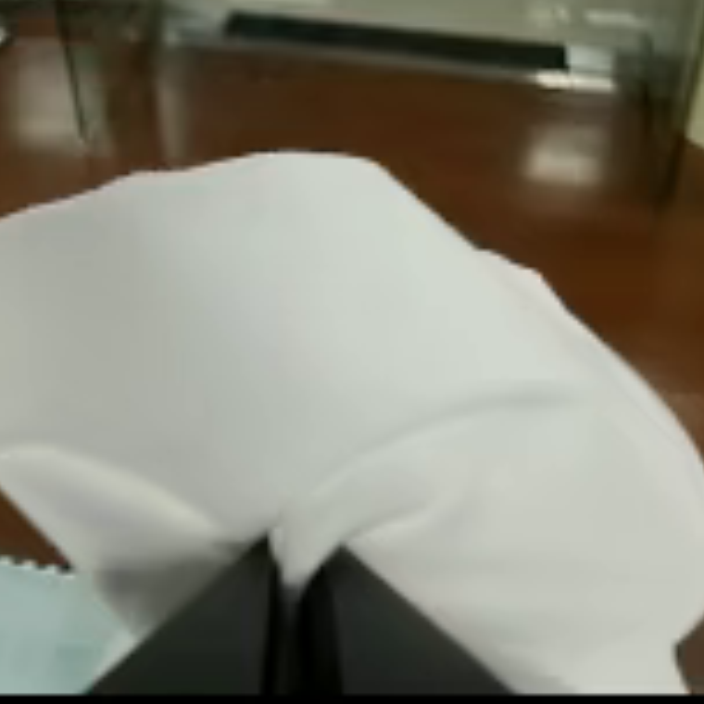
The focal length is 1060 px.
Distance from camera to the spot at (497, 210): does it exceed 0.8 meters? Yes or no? Yes.
